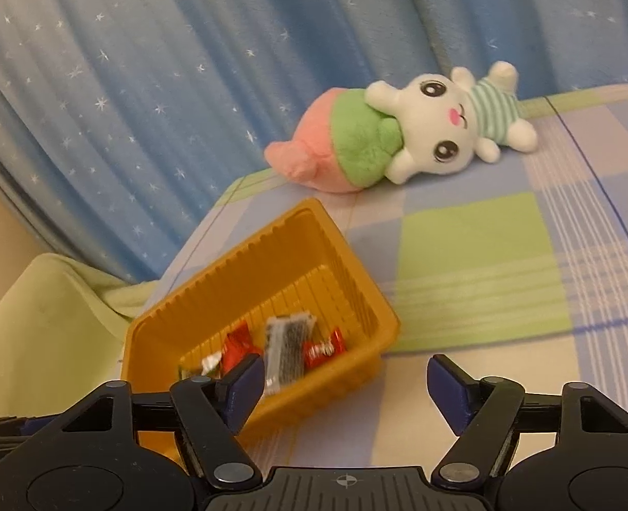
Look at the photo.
In the comparison between the spot at 128,143 and the spot at 93,376, the closer to the camera is the spot at 128,143.
In the comparison between the spot at 440,98 and the spot at 323,81, the closer to the camera is the spot at 440,98.
In the comparison between the spot at 124,35 and the spot at 310,113, the closer to the camera is the spot at 310,113.
From the look of it, the spot at 553,42 is 17.9 in from the camera.
